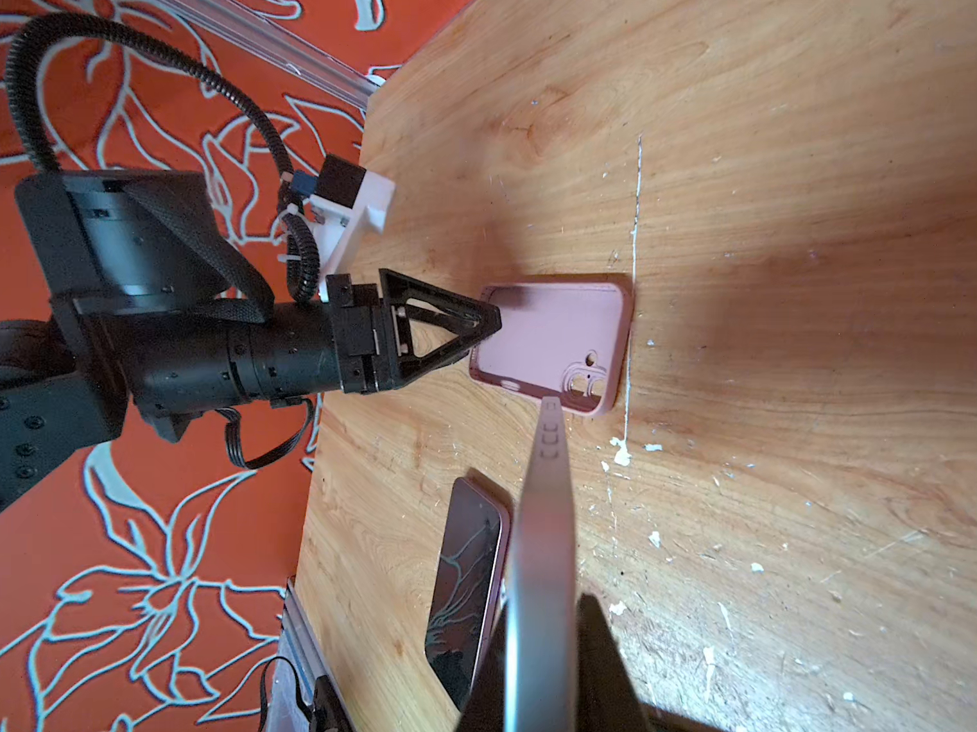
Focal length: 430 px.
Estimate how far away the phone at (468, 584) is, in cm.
31.3
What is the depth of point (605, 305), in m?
0.264
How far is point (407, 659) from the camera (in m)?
0.390
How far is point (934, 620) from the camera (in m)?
0.142
